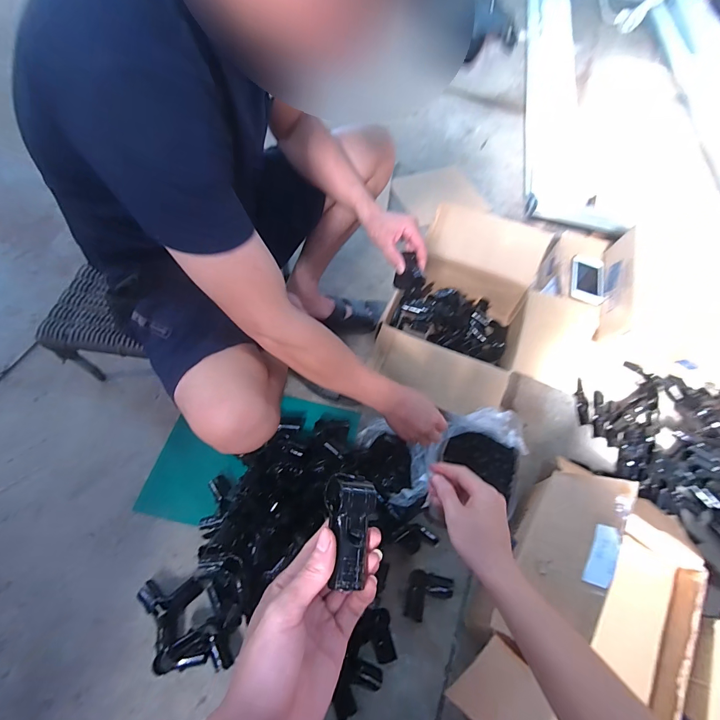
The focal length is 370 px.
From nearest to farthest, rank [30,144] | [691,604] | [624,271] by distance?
[30,144] < [691,604] < [624,271]

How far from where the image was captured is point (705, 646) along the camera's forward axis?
58.0 cm

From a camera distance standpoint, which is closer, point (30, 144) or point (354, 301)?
point (30, 144)

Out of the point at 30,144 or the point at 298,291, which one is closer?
the point at 30,144

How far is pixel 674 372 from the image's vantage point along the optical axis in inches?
39.71

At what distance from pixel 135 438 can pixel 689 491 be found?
1232 millimetres

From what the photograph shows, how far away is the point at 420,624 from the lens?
674mm

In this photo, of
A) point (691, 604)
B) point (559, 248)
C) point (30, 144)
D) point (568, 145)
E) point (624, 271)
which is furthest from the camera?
point (568, 145)

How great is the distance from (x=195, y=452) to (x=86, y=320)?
0.34 meters

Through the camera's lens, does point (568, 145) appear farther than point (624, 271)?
Yes

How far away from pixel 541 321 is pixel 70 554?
106.5 centimetres

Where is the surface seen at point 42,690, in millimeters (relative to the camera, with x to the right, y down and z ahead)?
(-513, 535, 600)

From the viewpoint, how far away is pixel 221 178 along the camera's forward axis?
429mm

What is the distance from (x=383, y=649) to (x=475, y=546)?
388 mm

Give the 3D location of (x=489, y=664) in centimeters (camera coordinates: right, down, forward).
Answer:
(21.7, 51.2, 62.4)

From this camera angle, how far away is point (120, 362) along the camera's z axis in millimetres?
873

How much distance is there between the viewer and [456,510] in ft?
1.48

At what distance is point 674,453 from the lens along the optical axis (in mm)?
849

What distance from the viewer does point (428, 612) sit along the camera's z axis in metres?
0.68

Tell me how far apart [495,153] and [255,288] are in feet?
4.65

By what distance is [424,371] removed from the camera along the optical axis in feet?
2.62

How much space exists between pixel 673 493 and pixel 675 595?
25.6cm

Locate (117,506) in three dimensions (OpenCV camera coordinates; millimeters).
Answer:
(-493, 298, 754)
